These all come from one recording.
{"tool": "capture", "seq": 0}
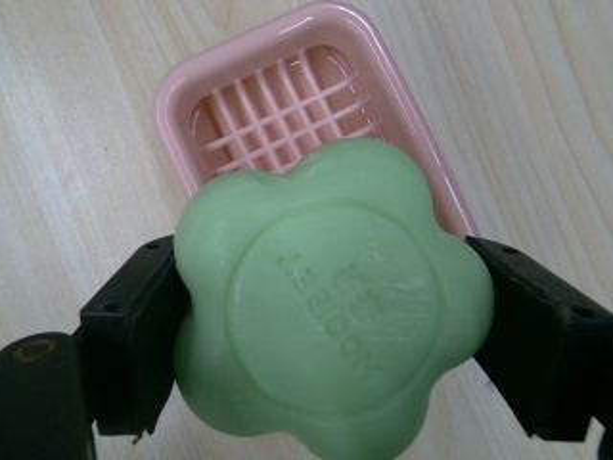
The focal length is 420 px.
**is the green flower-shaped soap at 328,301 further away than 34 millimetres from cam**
Yes

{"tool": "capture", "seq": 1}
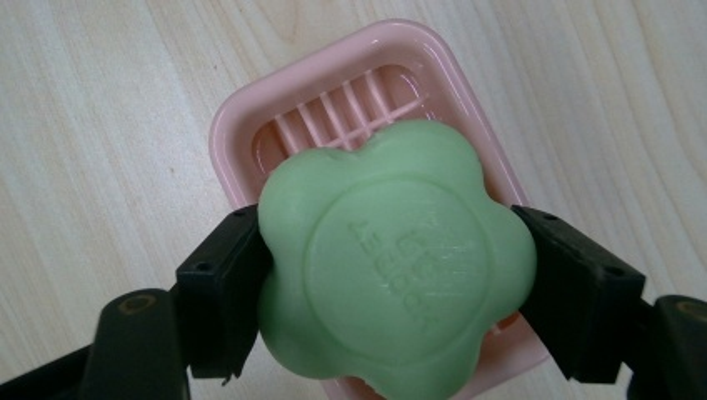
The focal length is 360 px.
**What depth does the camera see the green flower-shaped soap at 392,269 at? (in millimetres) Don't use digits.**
Sixty-eight millimetres

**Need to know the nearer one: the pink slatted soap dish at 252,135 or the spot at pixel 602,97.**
The pink slatted soap dish at 252,135

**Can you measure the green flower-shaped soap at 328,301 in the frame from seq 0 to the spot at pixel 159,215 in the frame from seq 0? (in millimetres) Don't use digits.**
One hundred nineteen millimetres

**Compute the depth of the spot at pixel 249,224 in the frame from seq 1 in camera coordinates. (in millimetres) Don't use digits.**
Eighty-one millimetres

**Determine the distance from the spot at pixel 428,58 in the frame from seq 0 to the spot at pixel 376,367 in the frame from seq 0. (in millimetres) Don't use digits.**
One hundred forty-nine millimetres

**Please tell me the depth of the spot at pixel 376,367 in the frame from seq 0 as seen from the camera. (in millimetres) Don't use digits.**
Sixty-nine millimetres

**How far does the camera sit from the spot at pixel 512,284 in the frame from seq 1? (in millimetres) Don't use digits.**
Seventy-two millimetres

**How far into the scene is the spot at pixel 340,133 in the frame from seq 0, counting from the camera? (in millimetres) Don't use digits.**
One hundred sixty-three millimetres

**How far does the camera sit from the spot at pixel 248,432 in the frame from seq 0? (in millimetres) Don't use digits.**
Seventy-four millimetres

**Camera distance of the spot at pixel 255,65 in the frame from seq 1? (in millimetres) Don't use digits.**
One hundred forty-five millimetres

